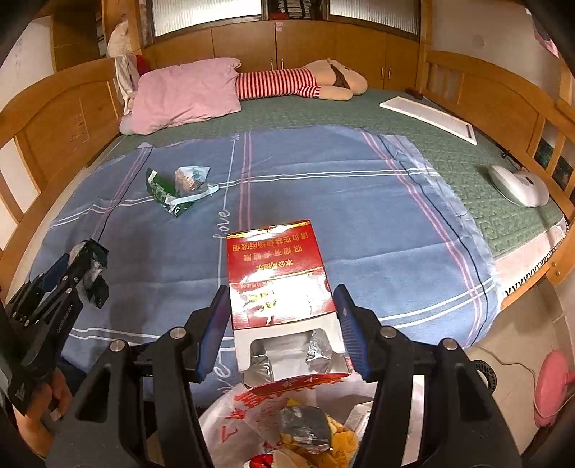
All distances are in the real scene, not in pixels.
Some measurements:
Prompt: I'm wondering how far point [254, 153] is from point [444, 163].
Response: 0.536 meters

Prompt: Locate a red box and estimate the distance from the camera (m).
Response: [276, 274], 0.120 meters

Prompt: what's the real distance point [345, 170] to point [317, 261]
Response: 0.376 meters

